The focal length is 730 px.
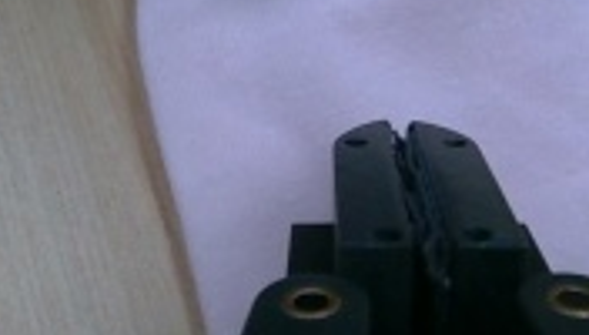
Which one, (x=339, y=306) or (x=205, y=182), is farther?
(x=205, y=182)

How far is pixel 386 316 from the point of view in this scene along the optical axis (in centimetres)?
7.1

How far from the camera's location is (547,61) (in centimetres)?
11.0

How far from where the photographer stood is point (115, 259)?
11.2 cm

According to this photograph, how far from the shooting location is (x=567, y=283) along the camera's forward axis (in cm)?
6.6

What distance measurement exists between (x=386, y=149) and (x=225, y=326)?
1.42 inches

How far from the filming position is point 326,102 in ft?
0.349

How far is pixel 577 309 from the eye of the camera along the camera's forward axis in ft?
0.209

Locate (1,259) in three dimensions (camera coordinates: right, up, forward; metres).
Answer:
(-0.043, -0.014, 0.111)

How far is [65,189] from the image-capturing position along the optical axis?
0.117m

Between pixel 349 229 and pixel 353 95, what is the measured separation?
3.8 cm

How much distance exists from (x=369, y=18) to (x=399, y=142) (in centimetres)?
2.6

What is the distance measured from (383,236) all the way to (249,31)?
0.165ft

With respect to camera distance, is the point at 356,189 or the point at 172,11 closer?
the point at 356,189

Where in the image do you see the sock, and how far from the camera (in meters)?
(383, 18), 0.111 meters

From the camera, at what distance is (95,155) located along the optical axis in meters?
0.119

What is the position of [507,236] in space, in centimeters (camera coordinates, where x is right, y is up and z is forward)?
(2.0, -0.7, 6.9)
